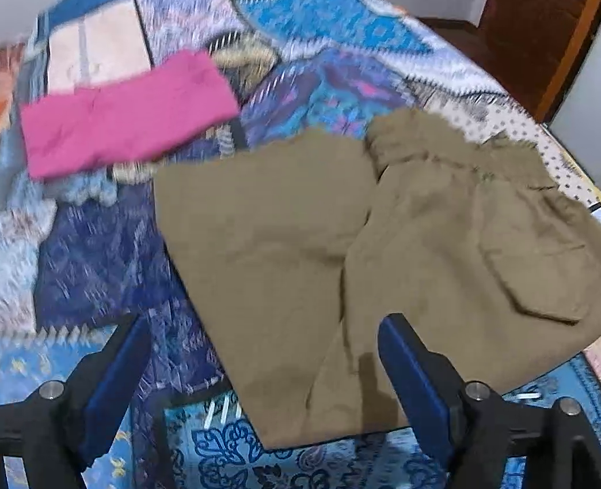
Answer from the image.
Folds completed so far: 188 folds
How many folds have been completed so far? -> 188 folds
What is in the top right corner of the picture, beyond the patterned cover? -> A brown wooden surface, perhaps a door
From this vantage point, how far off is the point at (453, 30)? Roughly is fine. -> 187 cm
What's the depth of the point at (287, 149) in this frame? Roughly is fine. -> 22 cm
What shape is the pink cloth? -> Roughly rectangular
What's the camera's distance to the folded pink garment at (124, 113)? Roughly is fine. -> 37 cm
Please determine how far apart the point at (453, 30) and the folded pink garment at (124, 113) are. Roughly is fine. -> 231 cm
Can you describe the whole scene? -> Two pieces of fabric lie on a colorful patchwork-style cover with many blue patterns. One is a small pink cloth, and the other is a larger brownish-olive item with a pocket, only partly laid flat. Two dark gripper fingers reach in from the bottom of the view.
